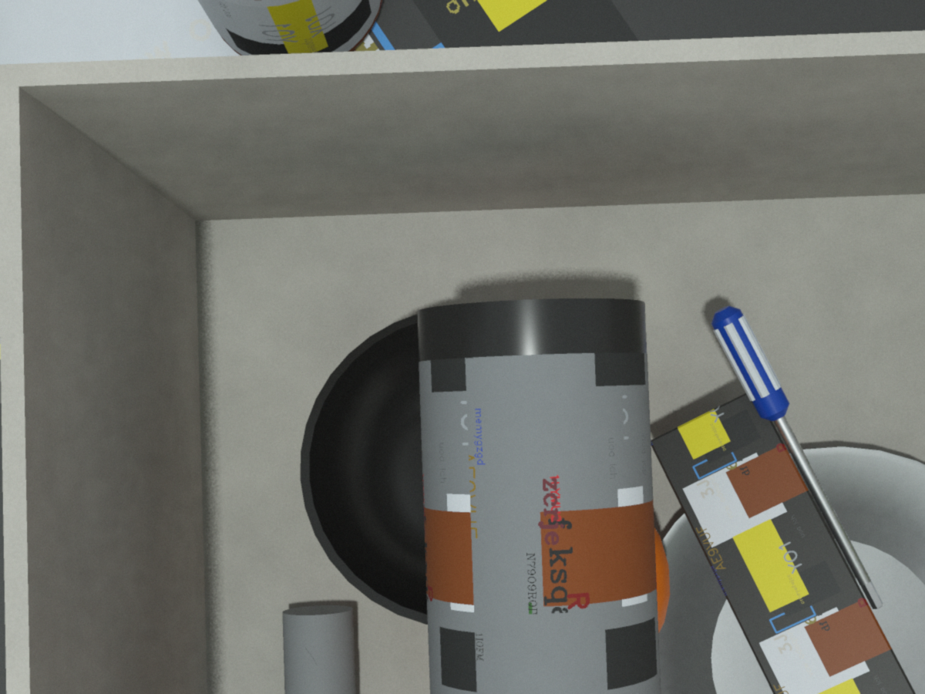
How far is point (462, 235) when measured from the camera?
21.41 inches

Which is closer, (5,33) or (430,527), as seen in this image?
(430,527)

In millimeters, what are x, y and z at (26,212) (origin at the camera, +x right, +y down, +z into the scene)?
(-107, -33, 330)

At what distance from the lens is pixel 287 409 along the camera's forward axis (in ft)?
1.77

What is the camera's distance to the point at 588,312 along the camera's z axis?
365mm

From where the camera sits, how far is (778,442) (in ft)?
1.56

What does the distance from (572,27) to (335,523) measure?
236 millimetres

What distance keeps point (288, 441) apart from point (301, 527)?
1.36 inches

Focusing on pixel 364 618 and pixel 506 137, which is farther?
pixel 364 618

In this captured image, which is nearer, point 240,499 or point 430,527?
point 430,527

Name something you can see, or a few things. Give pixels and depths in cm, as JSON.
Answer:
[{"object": "screwdriver", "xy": [775, 409], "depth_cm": 46.8}]

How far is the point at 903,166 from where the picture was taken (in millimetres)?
480

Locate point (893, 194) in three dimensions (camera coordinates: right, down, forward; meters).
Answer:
(0.175, -0.062, 0.544)

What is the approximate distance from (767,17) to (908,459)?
0.619 ft

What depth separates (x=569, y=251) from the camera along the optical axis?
1.783 feet

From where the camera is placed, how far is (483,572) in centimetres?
36.4

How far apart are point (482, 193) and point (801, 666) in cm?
20.4

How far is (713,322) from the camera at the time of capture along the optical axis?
1.541ft
